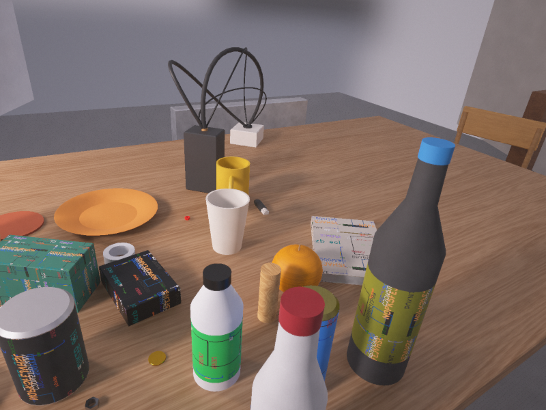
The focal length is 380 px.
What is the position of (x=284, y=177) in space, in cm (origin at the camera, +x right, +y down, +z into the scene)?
(3.1, -7.3, 100.3)

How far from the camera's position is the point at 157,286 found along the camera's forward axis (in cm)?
55.2

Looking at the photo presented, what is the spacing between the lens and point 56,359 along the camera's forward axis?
396 millimetres

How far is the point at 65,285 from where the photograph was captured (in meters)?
0.52

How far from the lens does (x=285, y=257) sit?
574 mm

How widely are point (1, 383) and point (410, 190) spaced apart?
50.4cm

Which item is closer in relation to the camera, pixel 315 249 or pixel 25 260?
pixel 25 260

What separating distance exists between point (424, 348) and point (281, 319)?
0.36 metres

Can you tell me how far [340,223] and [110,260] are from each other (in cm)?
43.4

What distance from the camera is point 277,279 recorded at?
0.52 m

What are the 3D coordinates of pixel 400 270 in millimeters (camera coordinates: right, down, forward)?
(132, 68, 391)

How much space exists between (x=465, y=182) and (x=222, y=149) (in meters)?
0.68

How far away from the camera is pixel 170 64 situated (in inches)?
31.07

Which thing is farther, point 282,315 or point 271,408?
point 271,408

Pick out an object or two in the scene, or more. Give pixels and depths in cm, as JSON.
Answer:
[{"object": "book", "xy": [342, 248], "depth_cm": 69.8}, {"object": "cylinder", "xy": [269, 292], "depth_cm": 52.1}, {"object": "box", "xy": [48, 267], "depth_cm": 50.7}, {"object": "can", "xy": [43, 345], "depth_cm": 37.9}]

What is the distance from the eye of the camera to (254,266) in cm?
66.0

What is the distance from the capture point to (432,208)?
14.90 inches
